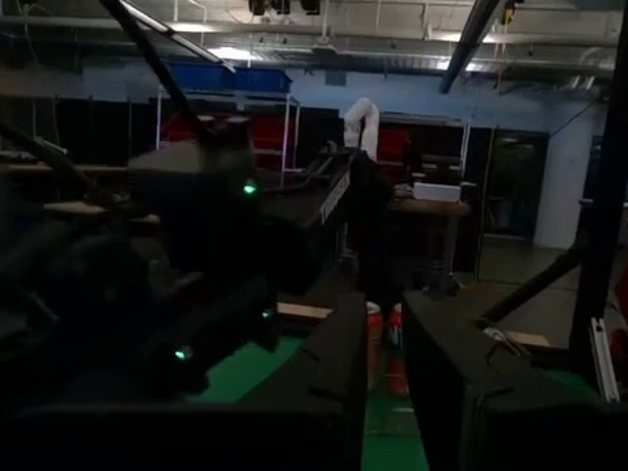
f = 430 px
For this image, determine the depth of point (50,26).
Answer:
Approximately 4577 mm
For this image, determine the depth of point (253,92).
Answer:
Approximately 3839 mm
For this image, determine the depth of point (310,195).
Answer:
Approximately 384 mm
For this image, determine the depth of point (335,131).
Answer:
Approximately 3762 mm
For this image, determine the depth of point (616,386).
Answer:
Approximately 628 mm
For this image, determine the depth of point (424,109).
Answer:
Approximately 4599 mm
